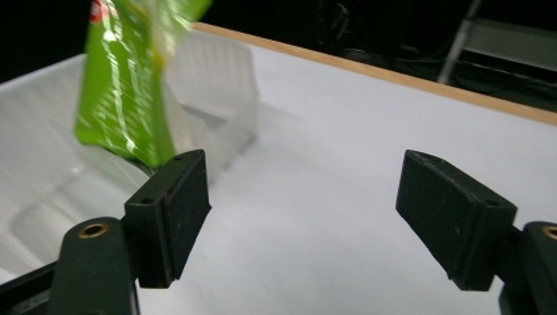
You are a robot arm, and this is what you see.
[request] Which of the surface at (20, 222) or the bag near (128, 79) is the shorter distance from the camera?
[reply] the bag near (128, 79)
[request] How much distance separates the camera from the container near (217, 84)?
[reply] roughly 32 cm
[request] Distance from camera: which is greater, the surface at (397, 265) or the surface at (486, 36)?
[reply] the surface at (486, 36)
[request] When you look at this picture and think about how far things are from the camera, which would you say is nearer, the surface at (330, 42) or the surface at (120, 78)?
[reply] the surface at (120, 78)
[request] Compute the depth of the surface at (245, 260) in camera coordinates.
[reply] roughly 21 cm
